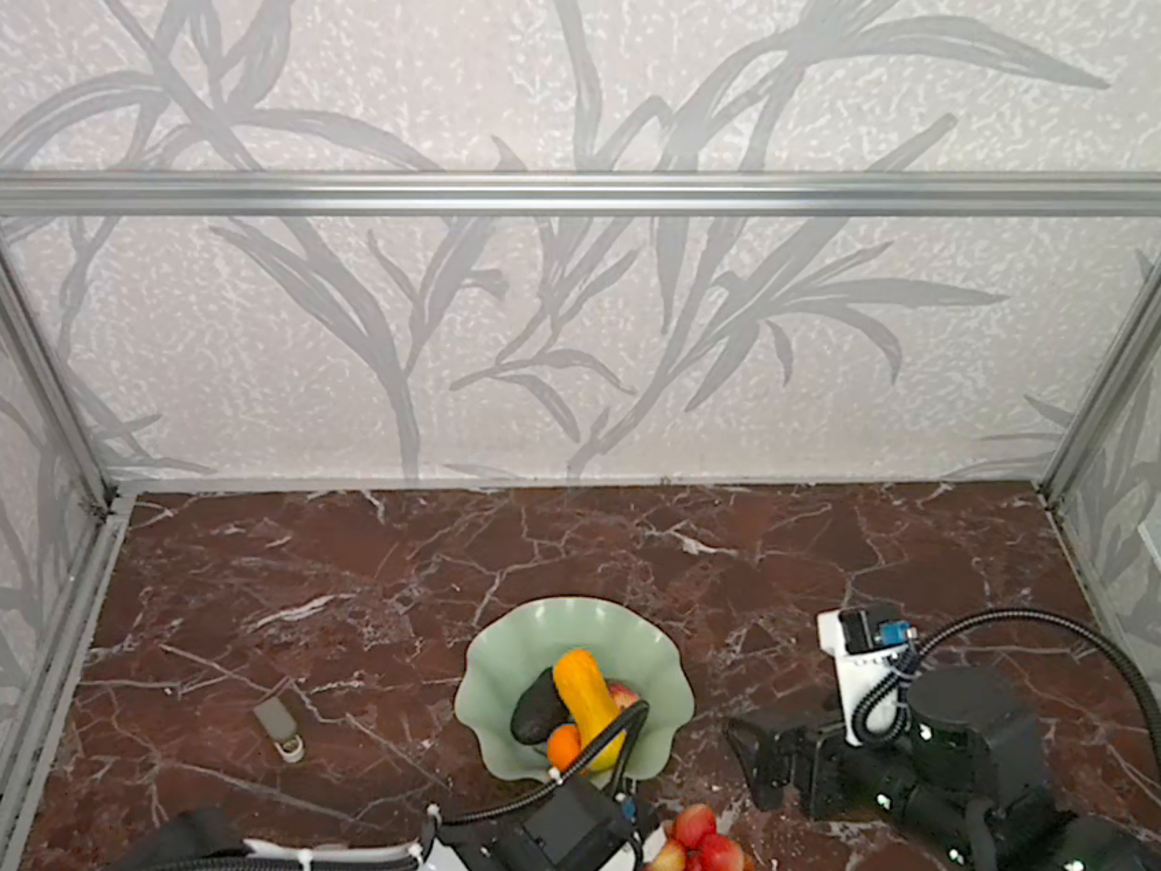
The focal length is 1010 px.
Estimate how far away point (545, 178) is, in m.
0.970
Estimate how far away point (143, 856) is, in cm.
49.3
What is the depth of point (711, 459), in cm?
125.1
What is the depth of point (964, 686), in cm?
59.1
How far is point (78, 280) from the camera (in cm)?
104.9
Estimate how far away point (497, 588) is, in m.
1.142
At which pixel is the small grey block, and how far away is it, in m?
(279, 725), 0.986 m
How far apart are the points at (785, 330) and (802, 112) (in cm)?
24.6
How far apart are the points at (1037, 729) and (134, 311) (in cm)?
95.4
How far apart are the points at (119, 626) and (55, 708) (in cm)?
10.8
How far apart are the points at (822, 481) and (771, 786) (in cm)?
64.9
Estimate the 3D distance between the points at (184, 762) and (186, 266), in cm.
50.8
